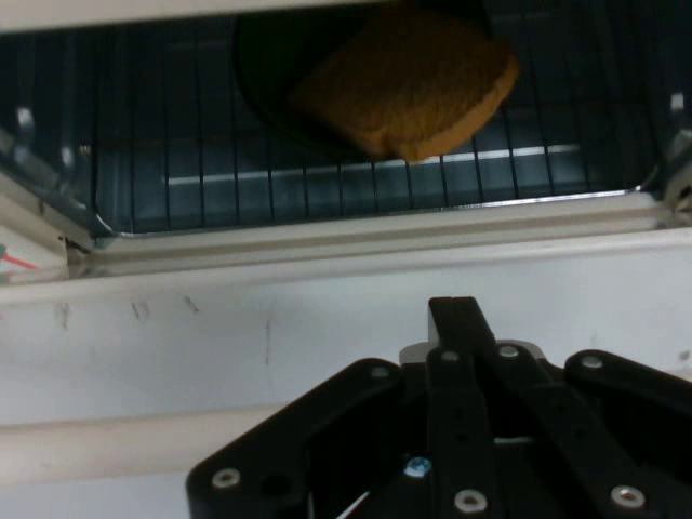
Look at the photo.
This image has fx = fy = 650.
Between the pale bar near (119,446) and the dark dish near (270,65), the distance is 281 mm.
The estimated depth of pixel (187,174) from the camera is 497 mm.
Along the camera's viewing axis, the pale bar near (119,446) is 459 mm out.
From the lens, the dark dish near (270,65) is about 429 mm away.
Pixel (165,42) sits 525 mm from the camera.
